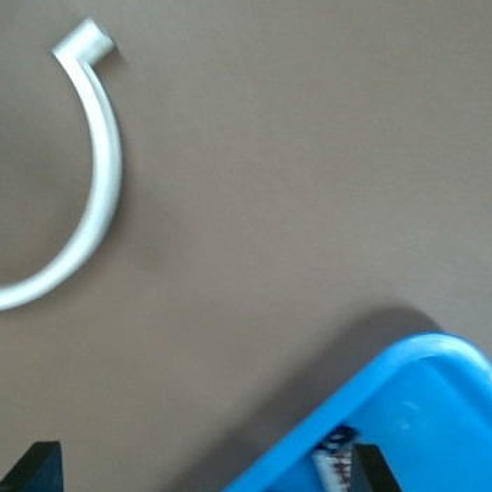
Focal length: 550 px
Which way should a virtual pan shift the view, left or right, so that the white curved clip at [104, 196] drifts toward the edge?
Right
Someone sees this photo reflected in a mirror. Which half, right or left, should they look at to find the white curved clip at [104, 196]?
Right
